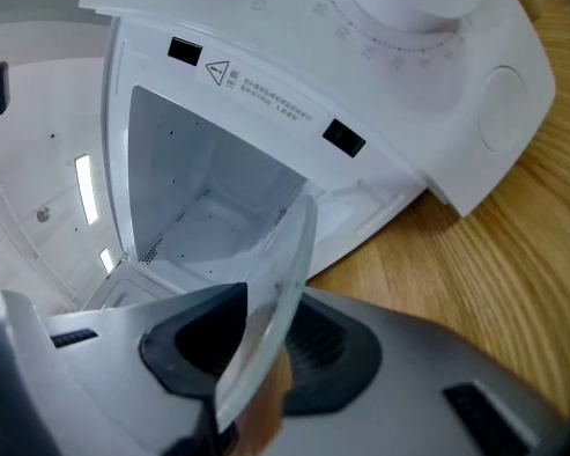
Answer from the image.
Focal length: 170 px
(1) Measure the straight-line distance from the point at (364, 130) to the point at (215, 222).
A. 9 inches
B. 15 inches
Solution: B
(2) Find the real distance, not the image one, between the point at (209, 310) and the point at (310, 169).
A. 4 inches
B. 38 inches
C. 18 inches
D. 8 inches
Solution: A
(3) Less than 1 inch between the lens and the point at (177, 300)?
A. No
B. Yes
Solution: A
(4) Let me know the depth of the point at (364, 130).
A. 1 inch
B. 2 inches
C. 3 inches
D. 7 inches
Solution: C
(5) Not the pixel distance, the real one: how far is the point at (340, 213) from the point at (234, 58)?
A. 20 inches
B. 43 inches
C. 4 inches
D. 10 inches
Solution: C
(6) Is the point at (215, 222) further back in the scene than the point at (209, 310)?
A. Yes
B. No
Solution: A
